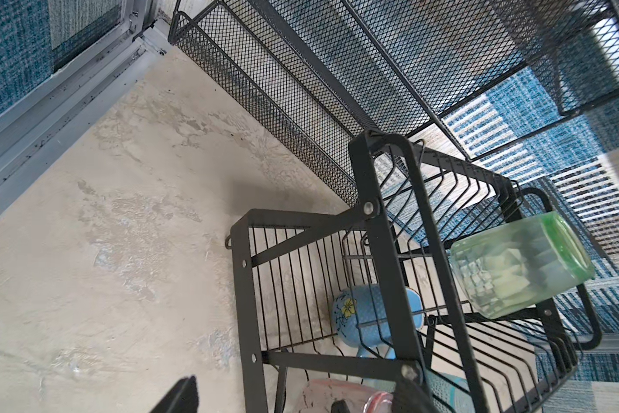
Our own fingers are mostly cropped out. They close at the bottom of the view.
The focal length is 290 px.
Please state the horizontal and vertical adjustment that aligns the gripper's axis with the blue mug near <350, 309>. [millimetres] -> 75mm to the right, then 193mm down
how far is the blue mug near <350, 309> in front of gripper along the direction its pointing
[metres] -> 0.258m
